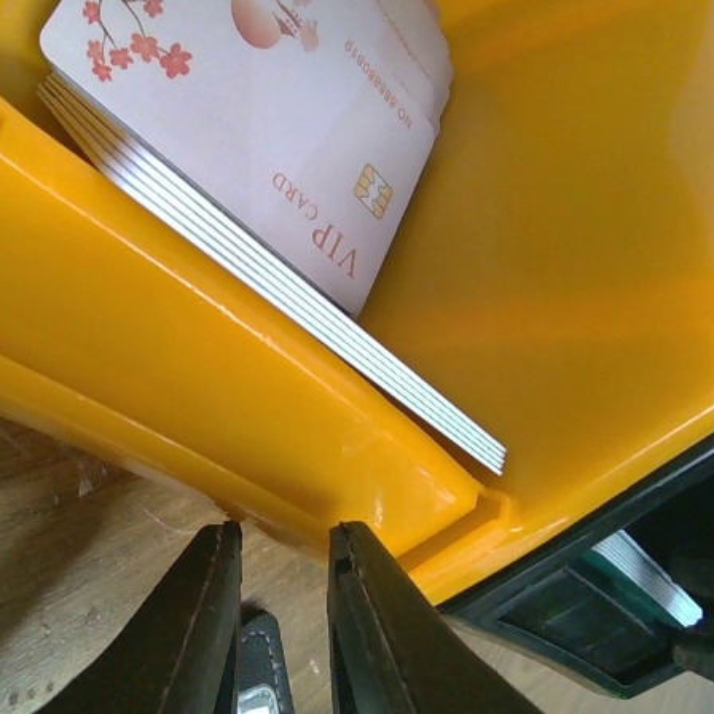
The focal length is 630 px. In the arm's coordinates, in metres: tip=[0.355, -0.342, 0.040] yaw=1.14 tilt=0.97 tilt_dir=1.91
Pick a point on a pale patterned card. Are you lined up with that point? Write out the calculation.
Pale patterned card: at (233, 59)
Spot straight below the gripper: (283, 562)
Offset right in the picture ≈ -0.002 m
Offset up in the picture ≈ 0.087 m
Picture right, in the arm's axes = (cos(yaw), sin(yaw)) = (cos(1.14), sin(1.14)) = (0.418, 0.909)
Picture up, in the arm's axes = (-sin(yaw), cos(yaw)) = (-0.909, 0.418)
Move = offset right * picture right + offset up * picture up = -0.002 * (0.418, 0.909) + 0.087 * (-0.909, 0.418) = (-0.080, 0.035) m
Goal = tip + move = (0.355, -0.342) + (-0.080, 0.035) = (0.275, -0.307) m
Distance to move = sqrt((-0.080)^2 + 0.035^2) = 0.087 m
Lined up (within 0.02 m)? 0.087 >= 0.02, so no
